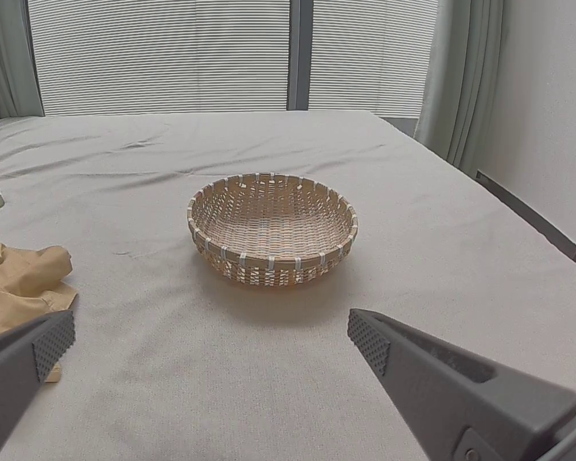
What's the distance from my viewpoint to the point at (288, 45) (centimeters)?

129.2 cm.

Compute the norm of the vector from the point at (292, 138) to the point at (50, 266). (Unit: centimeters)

84.9 cm.

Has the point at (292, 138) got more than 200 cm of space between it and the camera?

No.

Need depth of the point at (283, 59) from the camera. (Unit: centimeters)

133.6 cm.

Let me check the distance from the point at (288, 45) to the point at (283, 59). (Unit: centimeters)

7.4 cm.

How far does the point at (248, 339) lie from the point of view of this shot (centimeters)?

37.7 cm.

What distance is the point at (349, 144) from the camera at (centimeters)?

99.9 cm.

